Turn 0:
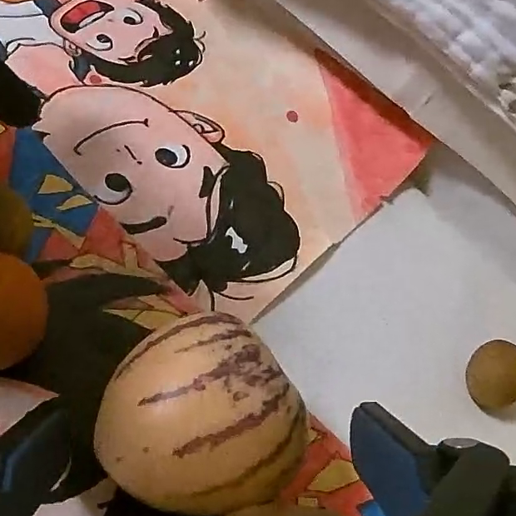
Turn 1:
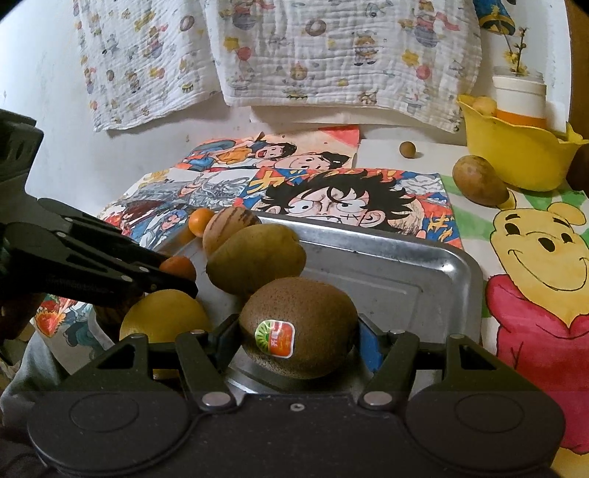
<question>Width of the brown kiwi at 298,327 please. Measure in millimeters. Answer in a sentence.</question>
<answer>That'd be about 56mm.</answer>
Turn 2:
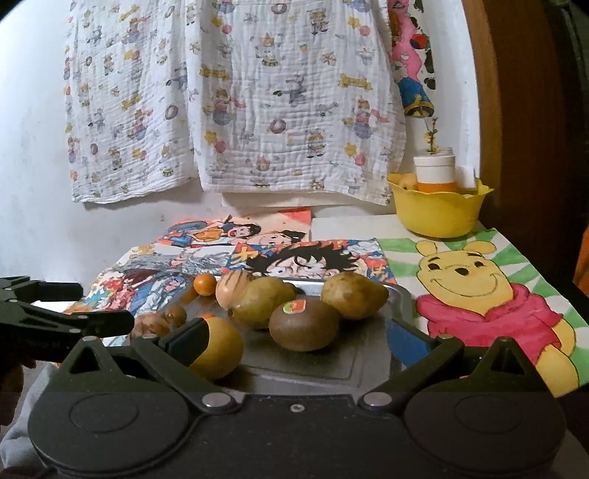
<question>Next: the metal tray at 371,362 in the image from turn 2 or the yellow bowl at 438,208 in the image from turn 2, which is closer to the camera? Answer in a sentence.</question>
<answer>The metal tray is in front.</answer>
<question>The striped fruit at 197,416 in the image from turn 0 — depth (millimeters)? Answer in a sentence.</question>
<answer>The camera is 141mm from the striped fruit at 197,416 in the image from turn 0.</answer>
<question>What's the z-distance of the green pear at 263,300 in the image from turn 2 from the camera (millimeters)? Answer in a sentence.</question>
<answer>It's roughly 278mm from the lens.</answer>
